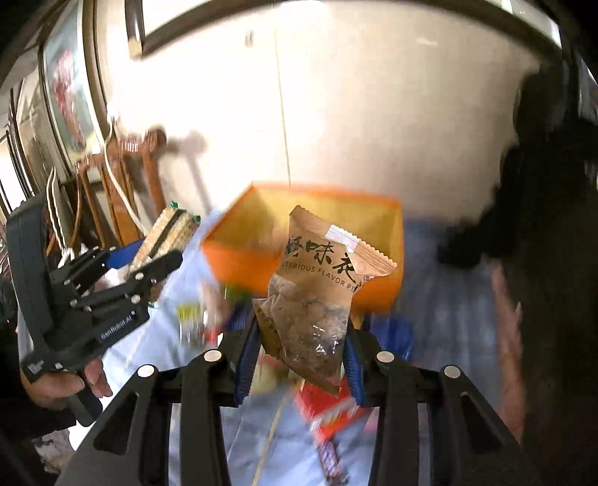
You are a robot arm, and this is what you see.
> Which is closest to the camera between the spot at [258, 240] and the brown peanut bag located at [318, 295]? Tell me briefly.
Should be the brown peanut bag located at [318, 295].
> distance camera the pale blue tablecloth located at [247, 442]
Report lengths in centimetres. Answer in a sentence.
The camera is 23.8 centimetres from the pale blue tablecloth located at [247, 442].
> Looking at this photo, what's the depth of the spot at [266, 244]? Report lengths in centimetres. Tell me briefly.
50.2 centimetres, roughly.
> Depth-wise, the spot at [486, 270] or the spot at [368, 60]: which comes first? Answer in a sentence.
That would be the spot at [368, 60].
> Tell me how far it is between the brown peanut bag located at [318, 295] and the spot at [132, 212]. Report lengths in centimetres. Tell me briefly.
Just about 65.5 centimetres.
